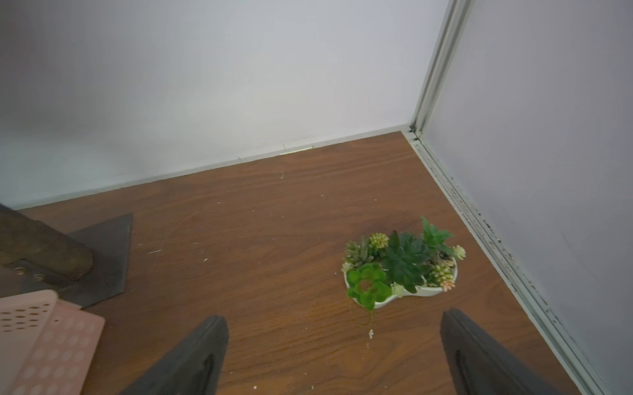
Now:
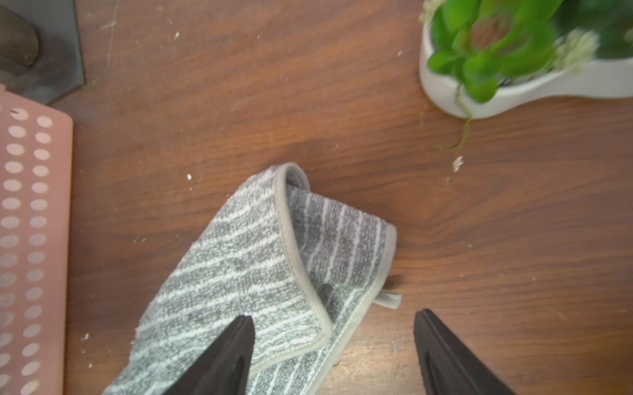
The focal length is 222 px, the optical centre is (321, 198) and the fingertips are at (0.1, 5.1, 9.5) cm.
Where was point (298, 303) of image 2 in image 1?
out of view
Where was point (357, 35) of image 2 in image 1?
[314, 263]
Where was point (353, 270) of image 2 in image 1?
out of view
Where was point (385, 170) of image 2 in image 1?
[334, 341]
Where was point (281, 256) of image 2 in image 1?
out of view
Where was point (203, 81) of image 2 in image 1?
[220, 289]
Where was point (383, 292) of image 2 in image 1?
out of view
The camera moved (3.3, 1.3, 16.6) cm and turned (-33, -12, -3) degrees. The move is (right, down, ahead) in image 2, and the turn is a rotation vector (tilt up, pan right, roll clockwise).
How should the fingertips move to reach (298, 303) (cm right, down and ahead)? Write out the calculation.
Same point in image 1: out of view, so can't triangulate
Depth by eye ≈ 12.7 cm
Right of the camera ≈ -1.3 cm
Down from the camera ≈ 5.6 cm
Offset = (right, down, depth) − fingertips = (-1.3, 5.6, 12.7) − (0.1, 5.1, 9.5) = (-1.4, 0.5, 3.2) cm
If I closed now, would that point be between the fingertips? no
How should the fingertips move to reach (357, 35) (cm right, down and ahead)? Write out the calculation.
Same point in image 1: (314, 263)
Lens distortion: small, but non-square pixels can throw off triangulation
Depth by eye ≈ 17.8 cm
Right of the camera ≈ 2.8 cm
Down from the camera ≈ -12.2 cm
Offset = (right, down, depth) − fingertips = (2.8, -12.2, 17.8) − (0.1, 5.1, 9.5) = (2.7, -17.3, 8.3) cm
If I closed now, would that point be between the fingertips? no
